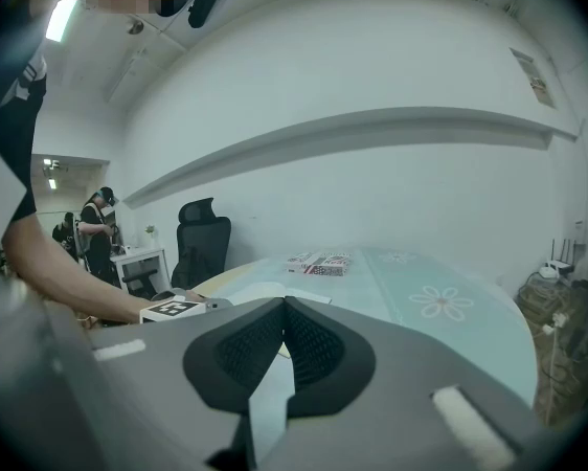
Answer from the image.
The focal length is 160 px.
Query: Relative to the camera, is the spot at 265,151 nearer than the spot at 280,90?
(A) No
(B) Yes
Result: (A) No
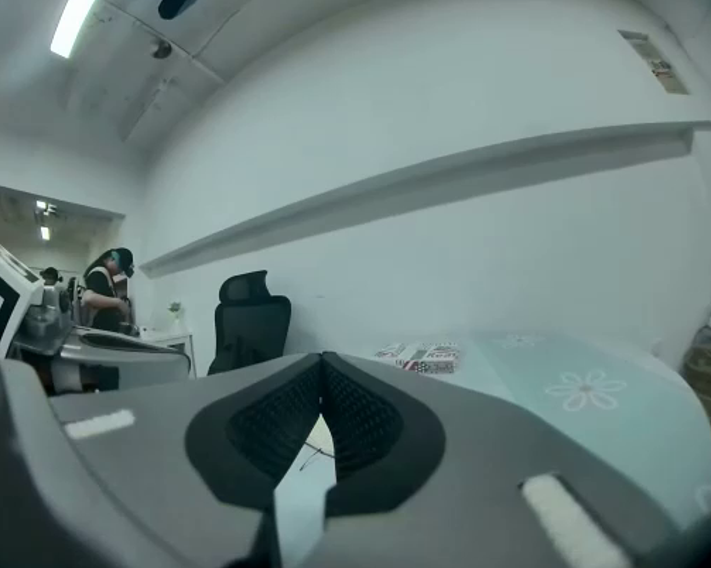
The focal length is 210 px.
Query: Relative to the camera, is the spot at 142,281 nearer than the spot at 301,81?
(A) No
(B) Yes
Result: (A) No
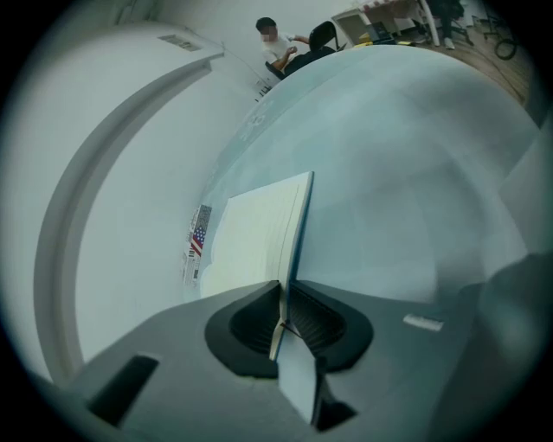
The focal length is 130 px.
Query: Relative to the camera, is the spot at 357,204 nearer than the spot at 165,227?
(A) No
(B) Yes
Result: (B) Yes
